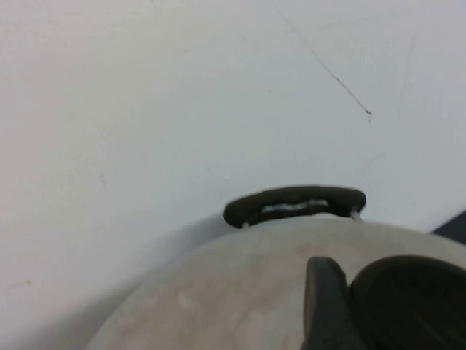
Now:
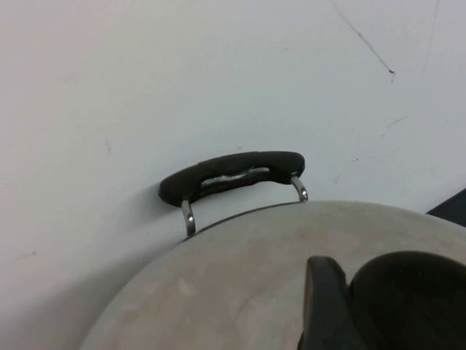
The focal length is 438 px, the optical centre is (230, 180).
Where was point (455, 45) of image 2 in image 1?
[428, 88]
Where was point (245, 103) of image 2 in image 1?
[232, 140]
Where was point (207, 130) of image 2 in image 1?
[196, 164]
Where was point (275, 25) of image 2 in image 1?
[259, 70]
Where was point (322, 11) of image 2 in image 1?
[301, 58]
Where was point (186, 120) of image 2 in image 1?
[177, 155]
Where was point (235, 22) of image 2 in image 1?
[222, 68]
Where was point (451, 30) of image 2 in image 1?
[424, 75]
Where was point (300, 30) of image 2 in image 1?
[282, 75]
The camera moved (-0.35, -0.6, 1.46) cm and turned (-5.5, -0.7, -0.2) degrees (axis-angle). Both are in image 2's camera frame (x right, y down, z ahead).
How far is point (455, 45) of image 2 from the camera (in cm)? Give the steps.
Match in image 1: (428, 88)
Lens distortion: small
Corrected for the turn = (428, 88) rotated by (5.5, 0.7, 0.2) degrees = (440, 43)
Parallax in x = 440 − 455 = -15 px
Pixels from centre = 440 − 230 = 210 px
Depth = (focal length × move right − pixels from centre × move ahead) / parallax = (438 × (-0.35) − 210 × 1.46) / (-15) = (-153.3 − 306.6) / (-15) = -459.9 / (-15) = 30.7 cm
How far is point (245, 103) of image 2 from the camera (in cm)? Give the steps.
Match in image 1: (232, 140)
Lens distortion: small
Corrected for the turn = (232, 140) rotated by (5.5, 0.7, 0.2) degrees = (238, 97)
Parallax in x = 238 − 245 = -7 px, too small to triangulate
Depth by eye ≈ 23.8 cm
